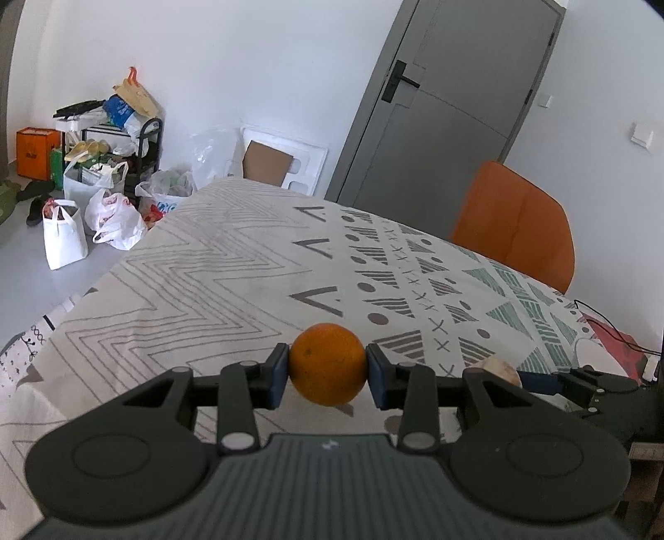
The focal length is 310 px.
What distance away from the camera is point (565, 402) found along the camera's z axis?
0.252m

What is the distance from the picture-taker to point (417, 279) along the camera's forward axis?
347 mm

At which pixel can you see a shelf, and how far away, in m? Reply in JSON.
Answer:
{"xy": [141, 165], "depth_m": 1.331}

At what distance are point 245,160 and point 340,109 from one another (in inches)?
22.08

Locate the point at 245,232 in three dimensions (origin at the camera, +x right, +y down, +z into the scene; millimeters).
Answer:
(-88, -46, 311)

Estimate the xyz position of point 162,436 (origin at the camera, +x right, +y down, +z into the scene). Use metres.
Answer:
(-0.037, 0.035, 0.055)

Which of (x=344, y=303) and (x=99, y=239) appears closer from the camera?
(x=344, y=303)

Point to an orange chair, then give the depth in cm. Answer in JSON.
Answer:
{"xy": [515, 224], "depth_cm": 74.3}

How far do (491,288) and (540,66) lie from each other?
5.760 ft

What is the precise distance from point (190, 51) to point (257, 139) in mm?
649

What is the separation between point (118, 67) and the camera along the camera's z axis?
3.716 feet

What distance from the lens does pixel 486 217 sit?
2.220 feet

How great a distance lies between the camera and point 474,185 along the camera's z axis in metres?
0.662

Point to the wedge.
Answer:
(500, 370)

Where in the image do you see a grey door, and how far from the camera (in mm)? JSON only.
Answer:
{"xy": [448, 104], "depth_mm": 1366}

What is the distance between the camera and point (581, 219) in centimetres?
94.1

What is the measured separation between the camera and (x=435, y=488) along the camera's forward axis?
4.4 centimetres

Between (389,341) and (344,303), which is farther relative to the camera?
(344,303)

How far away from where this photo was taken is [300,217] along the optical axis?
14.83 inches

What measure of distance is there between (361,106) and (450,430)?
155.1 centimetres

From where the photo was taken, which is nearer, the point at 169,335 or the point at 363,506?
the point at 363,506

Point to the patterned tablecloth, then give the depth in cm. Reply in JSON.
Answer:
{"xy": [208, 270], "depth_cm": 24.6}
